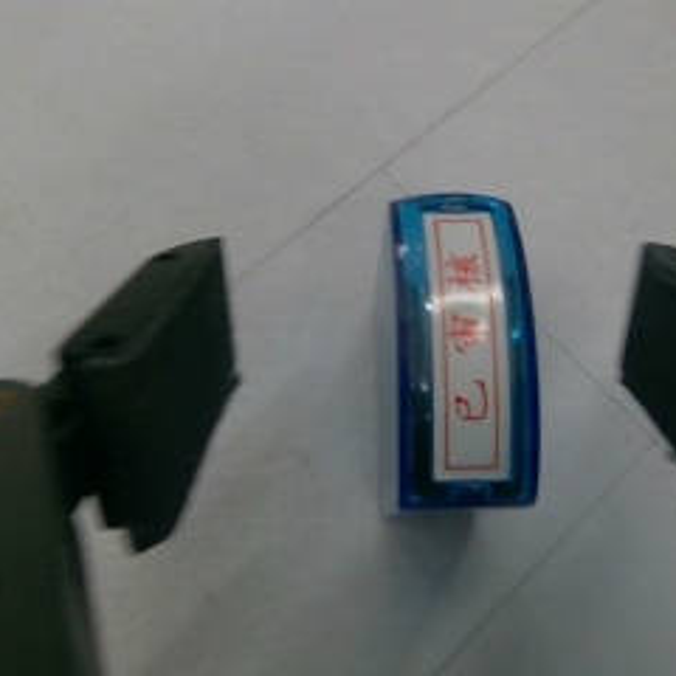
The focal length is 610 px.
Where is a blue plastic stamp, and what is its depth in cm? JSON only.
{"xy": [452, 308], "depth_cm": 8.4}
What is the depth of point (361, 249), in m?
0.15
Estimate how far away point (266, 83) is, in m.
0.16
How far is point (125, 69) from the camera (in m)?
0.16
